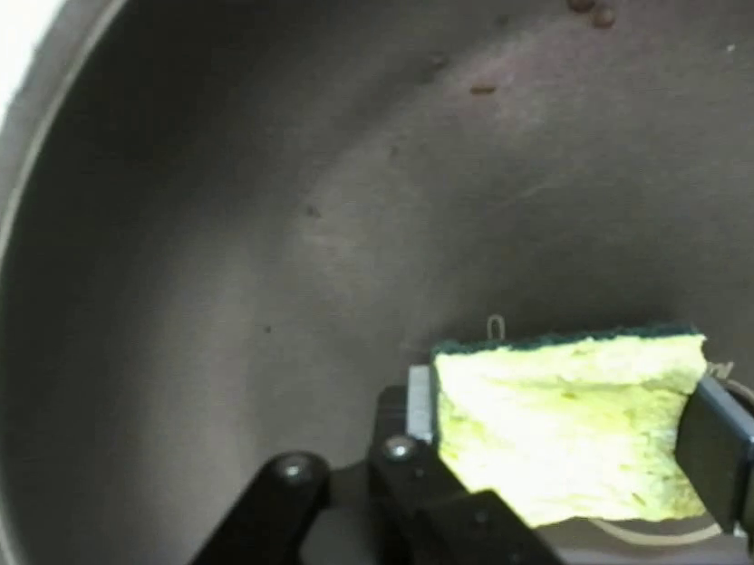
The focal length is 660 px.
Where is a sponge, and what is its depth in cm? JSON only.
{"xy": [573, 435], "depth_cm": 15.9}
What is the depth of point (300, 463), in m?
0.115
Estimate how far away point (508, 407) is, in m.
0.157
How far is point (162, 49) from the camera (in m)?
0.117
